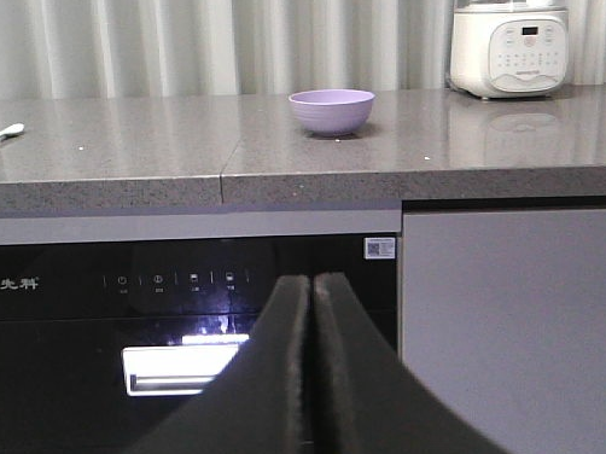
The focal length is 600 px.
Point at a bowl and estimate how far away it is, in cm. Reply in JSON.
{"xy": [328, 112], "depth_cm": 87.8}
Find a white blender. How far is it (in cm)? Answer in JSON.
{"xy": [511, 16], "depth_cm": 110.8}
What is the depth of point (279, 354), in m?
0.086
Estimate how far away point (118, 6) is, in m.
1.336
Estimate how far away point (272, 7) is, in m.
1.316
